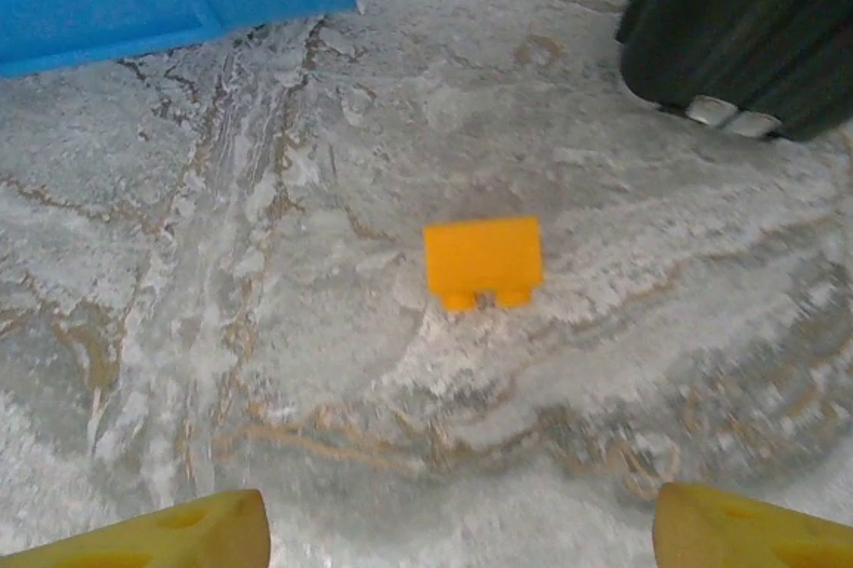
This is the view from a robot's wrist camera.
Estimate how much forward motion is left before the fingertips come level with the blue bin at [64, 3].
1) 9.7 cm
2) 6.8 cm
1

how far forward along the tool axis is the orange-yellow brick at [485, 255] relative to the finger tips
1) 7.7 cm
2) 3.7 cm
1

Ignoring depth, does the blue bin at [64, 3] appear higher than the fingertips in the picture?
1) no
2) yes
2

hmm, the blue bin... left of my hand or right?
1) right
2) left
2

